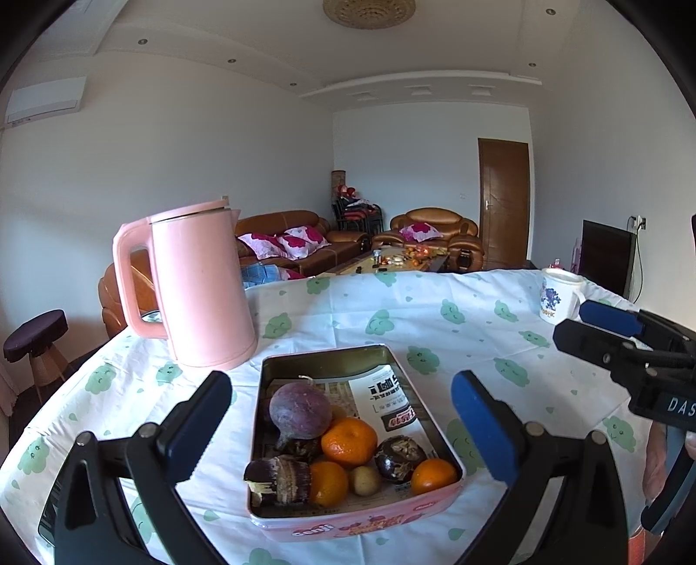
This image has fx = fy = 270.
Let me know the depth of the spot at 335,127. about 4.3 m
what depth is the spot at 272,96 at about 2.9 m
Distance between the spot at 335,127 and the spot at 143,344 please about 5.1 m
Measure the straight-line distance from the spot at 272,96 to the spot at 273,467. about 4.1 m
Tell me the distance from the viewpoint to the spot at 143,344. about 0.4 m
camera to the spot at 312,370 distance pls about 0.3 m
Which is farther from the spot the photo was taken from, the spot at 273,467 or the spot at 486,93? the spot at 486,93
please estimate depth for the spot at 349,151 about 4.3 m
